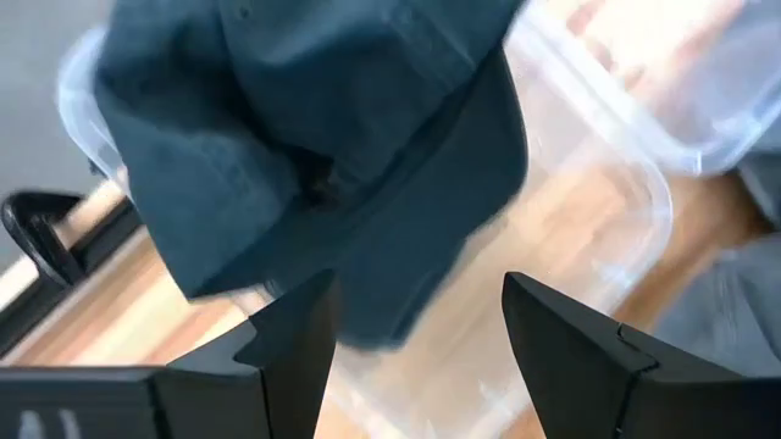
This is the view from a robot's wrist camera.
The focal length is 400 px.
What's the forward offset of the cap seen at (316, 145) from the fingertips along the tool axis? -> Something like 3.8 in.
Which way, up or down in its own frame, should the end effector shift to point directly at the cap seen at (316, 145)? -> Move the gripper up.
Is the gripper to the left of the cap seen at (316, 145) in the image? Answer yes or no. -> No.
